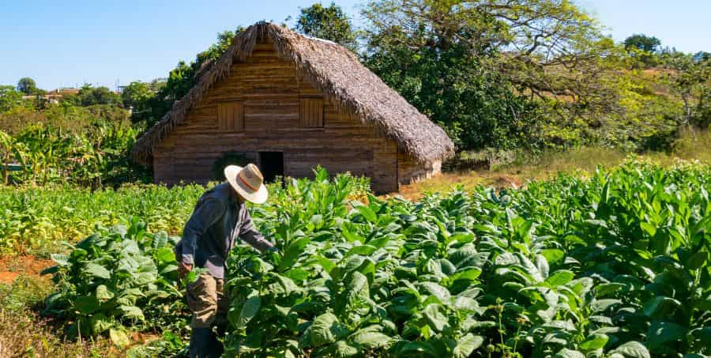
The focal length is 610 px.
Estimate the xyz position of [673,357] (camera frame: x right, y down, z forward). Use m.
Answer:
(1.68, 0.95, 3.21)

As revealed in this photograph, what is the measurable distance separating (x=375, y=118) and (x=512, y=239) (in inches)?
444

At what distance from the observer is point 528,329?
3.26 metres

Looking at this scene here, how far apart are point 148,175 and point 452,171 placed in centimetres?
1100

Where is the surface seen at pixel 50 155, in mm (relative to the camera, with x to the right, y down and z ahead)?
(-9160, -713, 18219)

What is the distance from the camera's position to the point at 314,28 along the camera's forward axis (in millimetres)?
26484

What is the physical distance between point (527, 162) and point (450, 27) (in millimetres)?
6482

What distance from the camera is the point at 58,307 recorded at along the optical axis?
18.3 ft

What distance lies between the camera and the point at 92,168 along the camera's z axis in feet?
64.3

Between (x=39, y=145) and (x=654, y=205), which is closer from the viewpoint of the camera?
(x=654, y=205)

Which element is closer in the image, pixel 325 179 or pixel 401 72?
pixel 325 179

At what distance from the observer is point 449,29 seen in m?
24.1

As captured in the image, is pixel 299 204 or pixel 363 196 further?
pixel 363 196

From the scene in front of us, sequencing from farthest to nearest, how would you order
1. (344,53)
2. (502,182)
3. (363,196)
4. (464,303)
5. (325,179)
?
(344,53)
(502,182)
(363,196)
(325,179)
(464,303)

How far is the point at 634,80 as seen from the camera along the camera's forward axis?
23266 mm

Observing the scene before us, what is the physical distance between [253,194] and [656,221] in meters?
2.79

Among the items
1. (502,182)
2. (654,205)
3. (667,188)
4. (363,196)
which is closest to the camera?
(654,205)

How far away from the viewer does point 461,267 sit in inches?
147

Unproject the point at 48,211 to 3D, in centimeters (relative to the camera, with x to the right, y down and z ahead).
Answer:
(-466, 49, 919)

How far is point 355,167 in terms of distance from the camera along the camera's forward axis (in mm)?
16719

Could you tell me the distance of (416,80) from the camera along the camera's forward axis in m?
22.9

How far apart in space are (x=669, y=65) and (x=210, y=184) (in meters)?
21.2

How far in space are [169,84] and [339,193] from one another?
18.2 metres
